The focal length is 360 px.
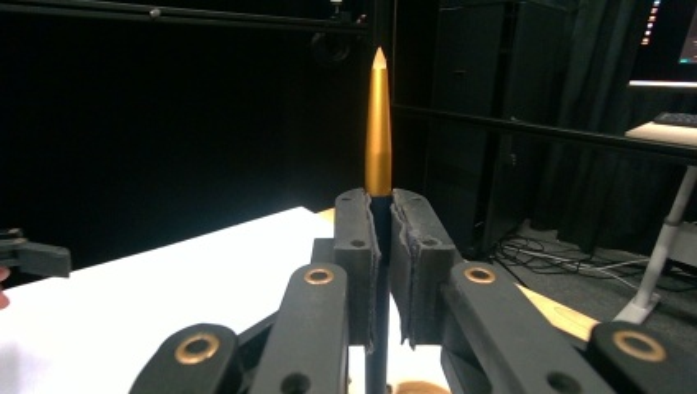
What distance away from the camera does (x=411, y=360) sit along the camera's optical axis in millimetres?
327

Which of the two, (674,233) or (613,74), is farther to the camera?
(613,74)

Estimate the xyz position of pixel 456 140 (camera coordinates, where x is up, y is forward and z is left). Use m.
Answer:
(0.240, 1.522, -0.461)

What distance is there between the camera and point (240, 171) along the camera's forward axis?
1005mm

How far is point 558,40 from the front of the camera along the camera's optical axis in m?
1.665

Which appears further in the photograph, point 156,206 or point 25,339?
point 156,206

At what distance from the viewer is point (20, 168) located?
0.673 meters

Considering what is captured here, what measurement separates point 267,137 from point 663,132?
44.96 inches

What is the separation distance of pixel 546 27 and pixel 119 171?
1685 mm

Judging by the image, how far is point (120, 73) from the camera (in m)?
0.741

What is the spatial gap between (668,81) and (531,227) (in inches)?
41.97

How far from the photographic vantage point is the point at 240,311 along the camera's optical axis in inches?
15.29

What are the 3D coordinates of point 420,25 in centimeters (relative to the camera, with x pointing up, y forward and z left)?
(66.8, 138.7, -28.1)

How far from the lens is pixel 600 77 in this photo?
1.645m

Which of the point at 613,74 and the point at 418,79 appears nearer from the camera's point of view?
the point at 418,79

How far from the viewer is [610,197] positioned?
1.776m

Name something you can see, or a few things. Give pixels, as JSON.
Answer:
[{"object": "pen", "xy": [378, 123]}]

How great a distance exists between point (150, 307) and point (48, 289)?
13.4 centimetres
